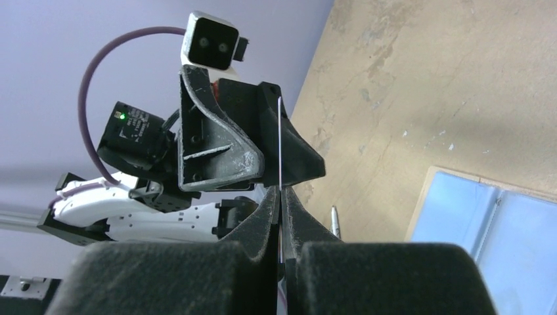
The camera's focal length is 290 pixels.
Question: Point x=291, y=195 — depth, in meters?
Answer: roughly 0.126 metres

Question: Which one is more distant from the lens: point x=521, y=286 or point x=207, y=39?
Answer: point x=207, y=39

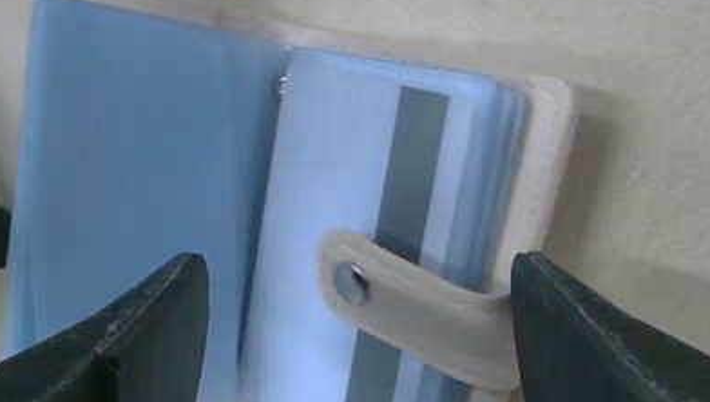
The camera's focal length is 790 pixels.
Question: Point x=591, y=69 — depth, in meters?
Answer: roughly 0.170 metres

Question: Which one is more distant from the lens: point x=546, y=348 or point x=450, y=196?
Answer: point x=450, y=196

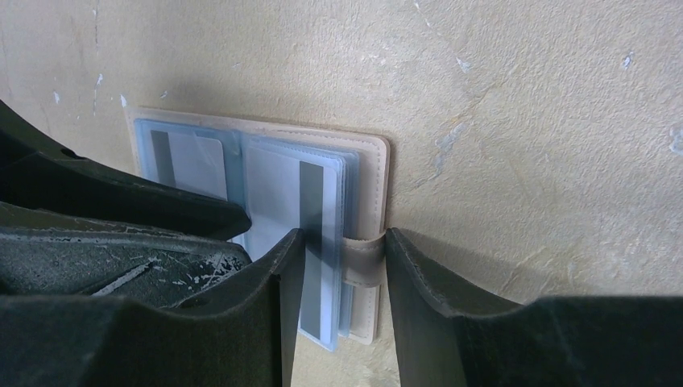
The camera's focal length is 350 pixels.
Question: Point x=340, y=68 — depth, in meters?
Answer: roughly 0.139 metres

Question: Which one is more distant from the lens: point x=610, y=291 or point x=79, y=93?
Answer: point x=79, y=93

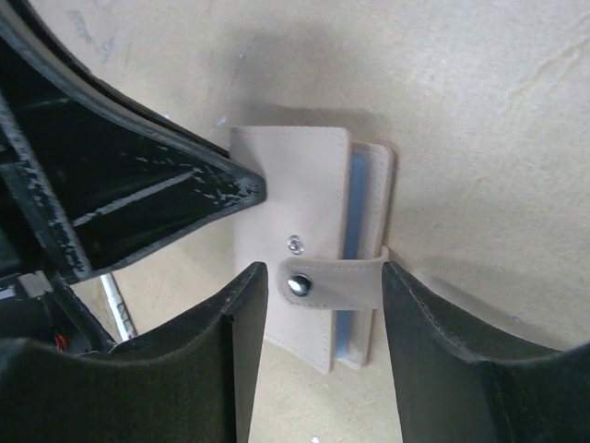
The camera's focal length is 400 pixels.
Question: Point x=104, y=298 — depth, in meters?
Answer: roughly 0.381 metres

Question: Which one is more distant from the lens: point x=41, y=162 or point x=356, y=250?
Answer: point x=356, y=250

